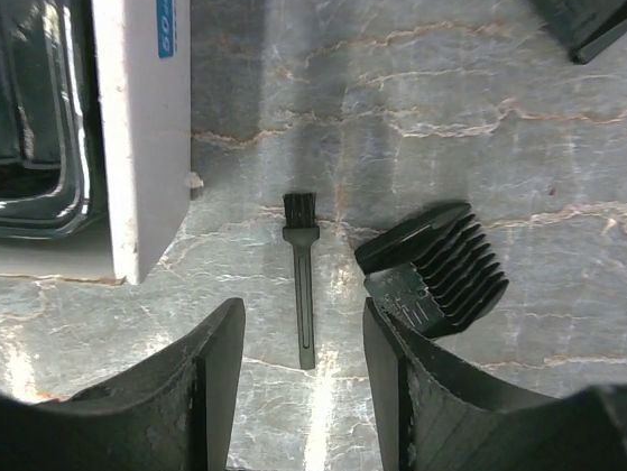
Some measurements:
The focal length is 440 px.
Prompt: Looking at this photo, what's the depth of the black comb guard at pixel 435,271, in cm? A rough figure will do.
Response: 16cm, roughly.

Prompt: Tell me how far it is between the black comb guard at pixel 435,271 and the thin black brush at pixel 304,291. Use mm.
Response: My estimate is 51mm.

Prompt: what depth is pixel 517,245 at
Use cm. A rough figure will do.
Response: Somewhere near 17cm.

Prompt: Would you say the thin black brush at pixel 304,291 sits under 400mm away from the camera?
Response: Yes

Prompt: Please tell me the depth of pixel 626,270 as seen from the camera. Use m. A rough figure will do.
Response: Maybe 0.18m.

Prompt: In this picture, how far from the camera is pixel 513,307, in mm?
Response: The camera is 182mm from pixel 513,307.

